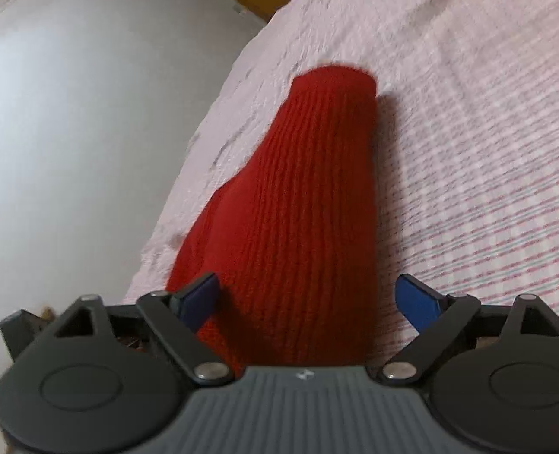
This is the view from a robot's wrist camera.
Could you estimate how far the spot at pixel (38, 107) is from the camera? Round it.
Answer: 5 ft.
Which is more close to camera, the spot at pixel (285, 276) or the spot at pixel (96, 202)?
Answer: The spot at pixel (285, 276).
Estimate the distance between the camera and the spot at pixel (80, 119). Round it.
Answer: 6 ft.
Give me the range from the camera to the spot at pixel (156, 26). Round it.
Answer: 7 ft.
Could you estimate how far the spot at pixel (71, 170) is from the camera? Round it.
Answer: 6 ft.
